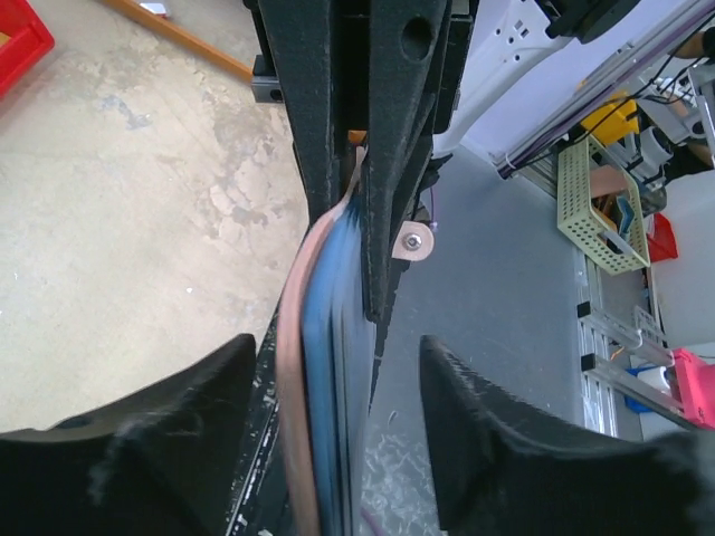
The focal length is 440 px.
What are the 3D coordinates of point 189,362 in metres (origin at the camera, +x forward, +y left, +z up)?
(0.446, 0.179, -0.093)

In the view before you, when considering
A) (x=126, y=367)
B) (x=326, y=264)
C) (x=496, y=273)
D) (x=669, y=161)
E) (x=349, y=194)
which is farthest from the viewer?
(x=669, y=161)

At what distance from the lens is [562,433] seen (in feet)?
0.24

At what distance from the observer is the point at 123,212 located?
1.560 feet

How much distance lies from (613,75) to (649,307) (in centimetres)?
272.1

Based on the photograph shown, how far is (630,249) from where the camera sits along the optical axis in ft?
2.97

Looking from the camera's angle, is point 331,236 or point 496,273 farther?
point 496,273

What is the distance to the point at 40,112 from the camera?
47.5 cm

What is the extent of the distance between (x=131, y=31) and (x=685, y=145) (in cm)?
146.1

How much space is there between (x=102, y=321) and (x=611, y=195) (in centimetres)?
102.2

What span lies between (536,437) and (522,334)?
0.71m

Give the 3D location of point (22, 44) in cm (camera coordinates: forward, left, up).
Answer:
(45.6, 36.0, 24.1)

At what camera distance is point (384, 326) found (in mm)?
586

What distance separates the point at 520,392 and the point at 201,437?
657 mm

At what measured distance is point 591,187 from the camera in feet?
3.09

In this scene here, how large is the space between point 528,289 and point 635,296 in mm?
2562

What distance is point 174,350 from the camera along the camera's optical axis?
0.44m

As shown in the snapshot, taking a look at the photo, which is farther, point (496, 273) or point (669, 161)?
point (669, 161)

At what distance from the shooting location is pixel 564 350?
30.61 inches

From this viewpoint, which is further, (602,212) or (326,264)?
(602,212)

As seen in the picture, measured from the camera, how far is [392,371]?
0.56 metres

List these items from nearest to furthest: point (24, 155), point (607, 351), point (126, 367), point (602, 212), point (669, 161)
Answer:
point (126, 367)
point (24, 155)
point (607, 351)
point (602, 212)
point (669, 161)

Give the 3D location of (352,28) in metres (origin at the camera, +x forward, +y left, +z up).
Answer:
(0.120, 0.003, 0.068)
